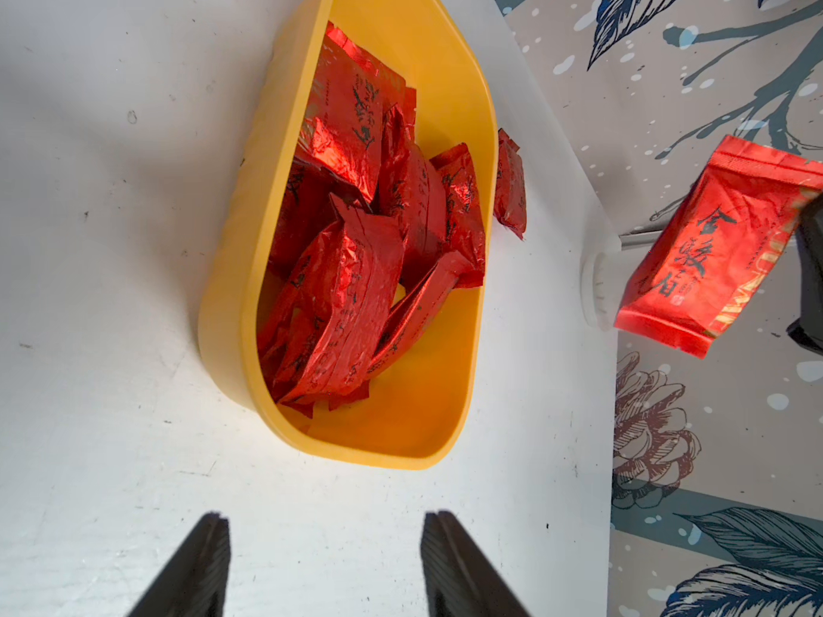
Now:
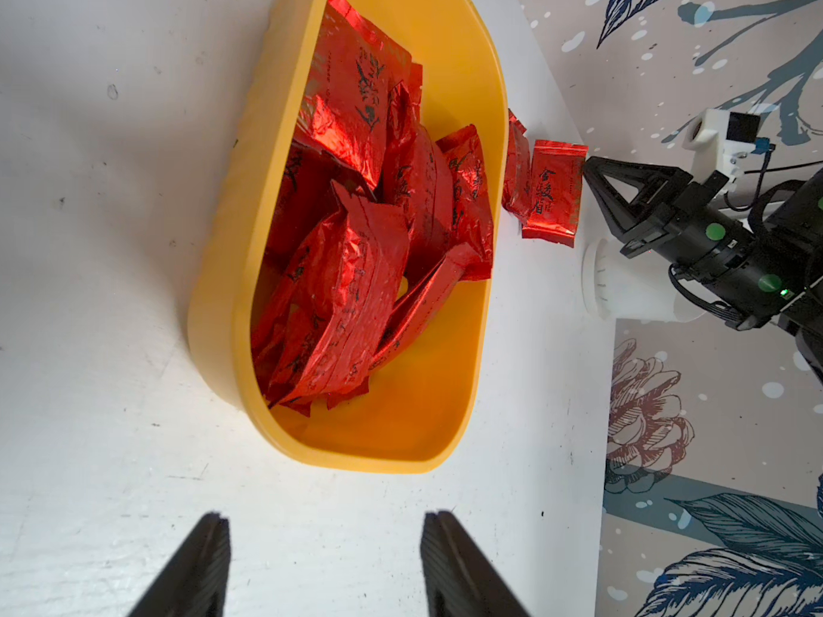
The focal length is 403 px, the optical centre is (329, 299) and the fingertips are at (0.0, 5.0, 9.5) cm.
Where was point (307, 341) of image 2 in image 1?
[308, 341]
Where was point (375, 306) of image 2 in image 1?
[371, 309]
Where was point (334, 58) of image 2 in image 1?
[332, 84]
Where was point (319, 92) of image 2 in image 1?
[318, 114]
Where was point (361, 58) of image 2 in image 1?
[357, 84]
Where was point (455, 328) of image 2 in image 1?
[450, 333]
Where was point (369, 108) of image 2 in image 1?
[365, 128]
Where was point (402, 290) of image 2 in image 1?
[398, 296]
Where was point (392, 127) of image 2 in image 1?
[387, 146]
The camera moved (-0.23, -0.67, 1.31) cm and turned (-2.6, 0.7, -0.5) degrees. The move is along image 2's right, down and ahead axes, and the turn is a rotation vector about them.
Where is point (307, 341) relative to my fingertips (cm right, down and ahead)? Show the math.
Same point in image 1: (308, 341)
Lens distortion: small
Corrected for the turn = (308, 341) rotated by (2.6, -0.7, 0.5) degrees = (303, 322)
Shift in y = 322 - 341 = -19 px
Pixels from centre = 322 - 299 = 23 px
Depth = (focal length * move down - pixels from centre * move ahead) / shift = (403 * (-0.67) - 23 * 1.31) / (-19) = (-270.01 - 30.13) / (-19) = -300.14 / (-19) = 15.8 cm
Right of the camera ~ -0.9 cm
Down from the camera ~ 1.5 cm
From the fingertips = (right, down, depth) - fingertips = (-0.9, 1.5, 15.8) - (0.0, 5.0, 9.5) = (-0.9, -3.5, 6.3) cm
Is that point where the fingertips would close? no
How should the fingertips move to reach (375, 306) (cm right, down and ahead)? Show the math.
Same point in image 1: (371, 309)
Lens distortion: small
Corrected for the turn = (371, 309) rotated by (2.6, -0.7, 0.5) degrees = (366, 291)
Shift in y = 291 - 306 = -15 px
Pixels from centre = 291 - 299 = -8 px
Depth = (focal length * move down - pixels from centre * move ahead) / shift = (403 * (-0.67) - (-8) * 1.31) / (-15) = (-270.01 - (-10.48)) / (-15) = -259.53 / (-15) = 17.3 cm
Right of the camera = (x - centre x) * depth / focal length = (375 - 329) * 17.3 / 403 = 2.0 cm
Down from the camera = (y - centre y) * depth / focal length = (306 - 299) * 17.3 / 403 = 0.3 cm
From the fingertips = (right, down, depth) - fingertips = (2.0, 0.3, 17.3) - (0.0, 5.0, 9.5) = (2.0, -4.7, 7.8) cm
Is that point where the fingertips would close? no
